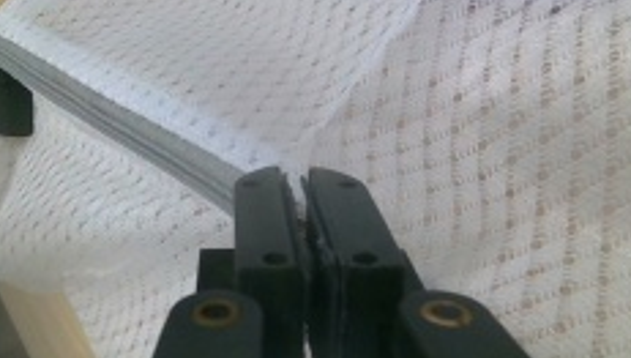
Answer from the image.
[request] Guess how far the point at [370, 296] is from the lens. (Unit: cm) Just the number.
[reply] 7.4
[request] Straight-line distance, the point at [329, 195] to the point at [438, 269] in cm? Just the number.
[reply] 6.2
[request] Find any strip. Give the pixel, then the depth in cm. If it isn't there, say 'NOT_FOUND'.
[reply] [116, 121], 16.2 cm
